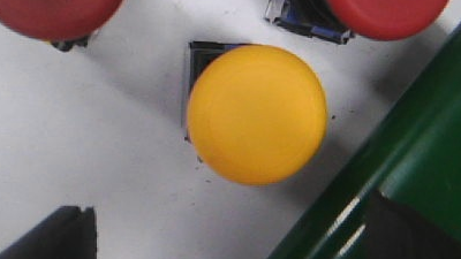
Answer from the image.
the yellow button located at x=258, y=101 measured width: 0.04m
range to the yellow button located at x=258, y=101: 0.15m
